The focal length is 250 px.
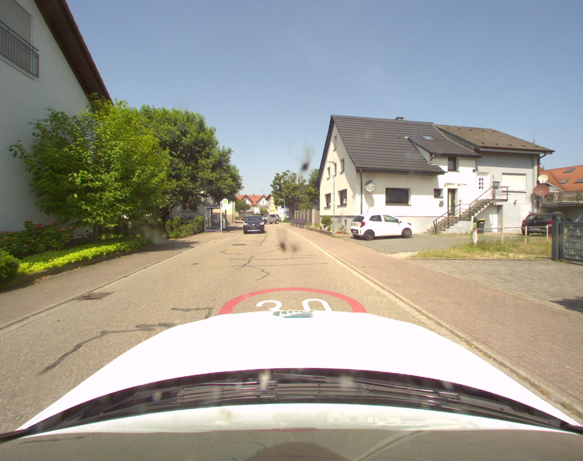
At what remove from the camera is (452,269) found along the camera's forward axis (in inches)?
266

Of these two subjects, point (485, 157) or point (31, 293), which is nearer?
point (31, 293)

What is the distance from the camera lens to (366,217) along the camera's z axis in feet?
46.9

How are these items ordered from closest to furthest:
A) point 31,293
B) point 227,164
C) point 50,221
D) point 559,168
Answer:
point 31,293 < point 50,221 < point 227,164 < point 559,168

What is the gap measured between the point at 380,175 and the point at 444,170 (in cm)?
425

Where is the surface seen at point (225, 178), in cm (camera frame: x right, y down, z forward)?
(-671, -517, 2517)

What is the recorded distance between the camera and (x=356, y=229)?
14617 millimetres

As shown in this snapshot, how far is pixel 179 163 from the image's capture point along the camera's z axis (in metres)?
21.8

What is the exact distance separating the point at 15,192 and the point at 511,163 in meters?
28.3

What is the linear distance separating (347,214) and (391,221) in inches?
176

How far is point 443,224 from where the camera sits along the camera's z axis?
1747 centimetres

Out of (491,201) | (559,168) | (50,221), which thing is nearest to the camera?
(50,221)

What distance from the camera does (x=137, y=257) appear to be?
30.0ft

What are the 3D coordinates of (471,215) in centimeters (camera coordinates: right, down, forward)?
(1247, -106, 1741)

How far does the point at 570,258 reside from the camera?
810cm

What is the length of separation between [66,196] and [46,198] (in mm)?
1661

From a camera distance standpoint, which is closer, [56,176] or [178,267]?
[178,267]

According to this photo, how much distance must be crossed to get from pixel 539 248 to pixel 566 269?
527cm

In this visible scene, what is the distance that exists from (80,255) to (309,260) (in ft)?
22.5

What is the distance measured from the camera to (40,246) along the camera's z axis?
7632mm

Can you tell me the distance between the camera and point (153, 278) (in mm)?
6378

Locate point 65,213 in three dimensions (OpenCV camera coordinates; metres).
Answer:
(-7.68, -0.58, 8.48)
